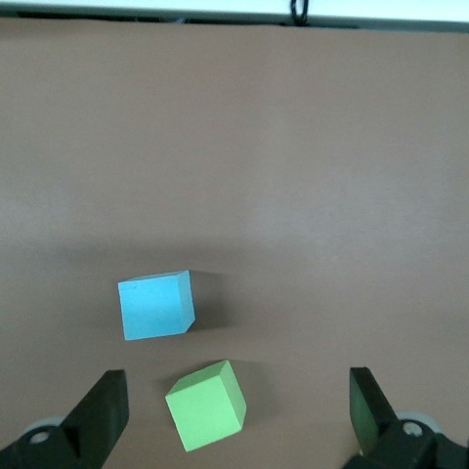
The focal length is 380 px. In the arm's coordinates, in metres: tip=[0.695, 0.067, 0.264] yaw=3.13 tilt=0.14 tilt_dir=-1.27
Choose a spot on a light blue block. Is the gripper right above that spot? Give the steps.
Light blue block: at (156, 302)
Where the gripper would land: (263, 292)
Error right in the picture ≈ -0.103 m
Error up in the picture ≈ -0.001 m
Picture right, in the arm's axes = (cos(yaw), sin(yaw)) = (cos(3.13), sin(3.13)) = (-1.000, 0.012)
Picture up, in the arm's axes = (-sin(yaw), cos(yaw)) = (-0.012, -1.000)
Move = error right × picture right + error up × picture up = -0.103 × (-1.000, 0.012) + (-0.001) × (-0.012, -1.000) = (0.103, 0.000) m
Goal = tip + move = (0.695, 0.067) + (0.103, 0.000) = (0.798, 0.067) m
Length of the move = √(0.103² + 0.000²) = 0.103 m
Lined up (within 0.02 m)? 0.103 ≥ 0.02, so no
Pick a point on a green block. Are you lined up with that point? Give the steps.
Green block: at (206, 403)
Where the gripper would land: (263, 292)
Error right in the picture ≈ -0.054 m
Error up in the picture ≈ -0.101 m
Picture right, in the arm's axes = (cos(yaw), sin(yaw)) = (cos(3.13), sin(3.13)) = (-1.000, 0.012)
Picture up, in the arm's axes = (-sin(yaw), cos(yaw)) = (-0.012, -1.000)
Move = error right × picture right + error up × picture up = -0.054 × (-1.000, 0.012) + (-0.101) × (-0.012, -1.000) = (0.055, 0.100) m
Goal = tip + move = (0.695, 0.067) + (0.055, 0.100) = (0.750, 0.167) m
Length of the move = √(0.055² + 0.100²) = 0.114 m
Lined up (within 0.02 m)? 0.114 ≥ 0.02, so no
